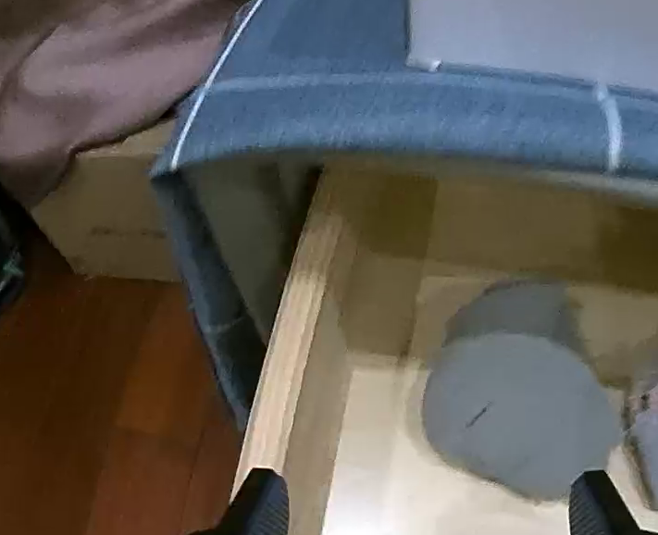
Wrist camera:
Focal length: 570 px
### How much further from the camera does the spot at (27,108) appear to be than the spot at (343,103)? In cm, please. Roughly is fine.
36 cm behind.

### Say the depth of the spot at (37,8). In cm, please. Roughly is fine.
The camera is 54 cm from the spot at (37,8).

### What distance separates the spot at (146,113) from the camera? In cm, please. Roughly is fine.
Close to 51 cm.

### Distance from camera to the spot at (520,267) minus distance to the spot at (378,122): what is it? In cm, please. Roughly is fine.
13 cm farther.

### So how far away from us is the spot at (475,154) in this picture? In cm, please. Roughly is fine.
Its depth is about 15 cm.

### For the log: distance between the spot at (520,267) and the spot at (378,122)? In cm, please. Roughly is fine.
About 16 cm.

### The spot at (37,8) is how far from the spot at (27,108)? In cm, please. Roughly is fine.
Straight line: 13 cm.

### Can you estimate how far the spot at (475,154) is from the spot at (343,103)? In cm, please. Roughly is fine.
roughly 4 cm

